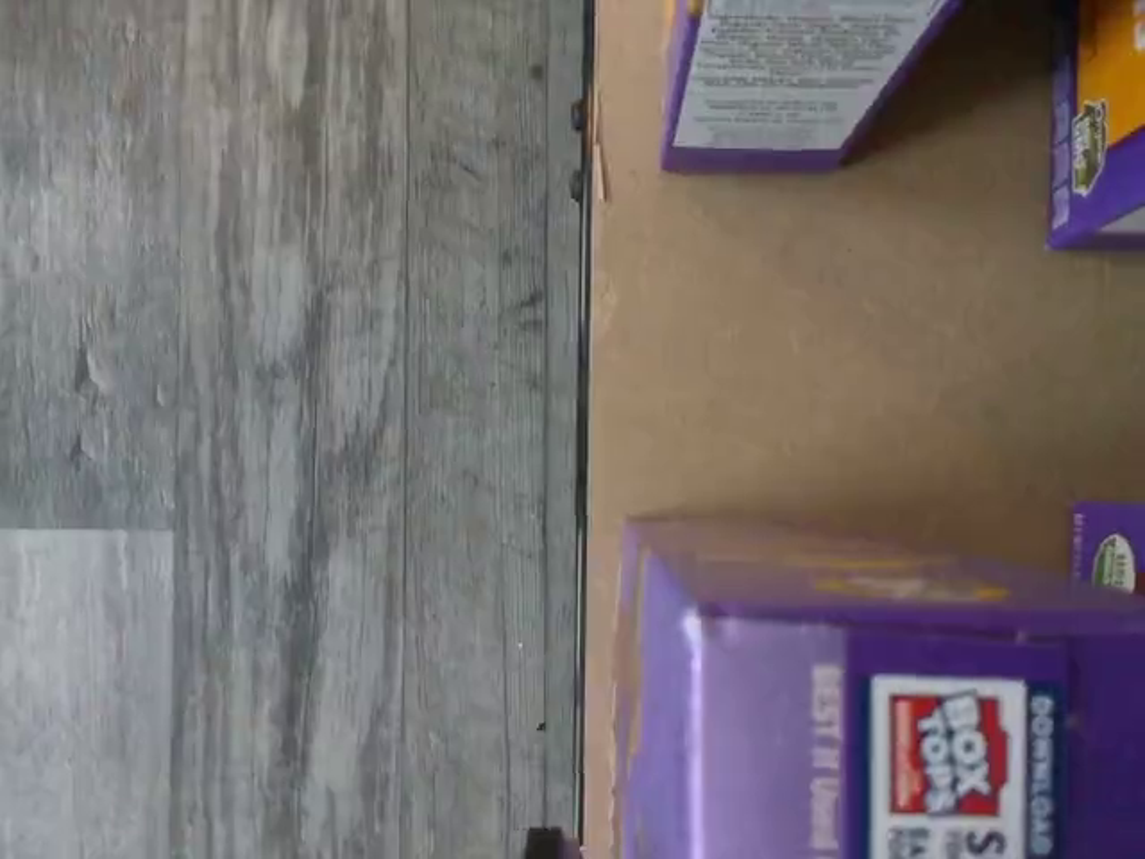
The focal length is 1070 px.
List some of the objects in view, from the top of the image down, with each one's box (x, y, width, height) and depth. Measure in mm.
- purple cardboard box: [662, 0, 299, 172], 228 mm
- purple cardboard box: [1048, 0, 97, 249], 260 mm
- purple cardboard box: [1072, 503, 73, 91], 263 mm
- purple cardboard box: [614, 519, 531, 340], 88 mm

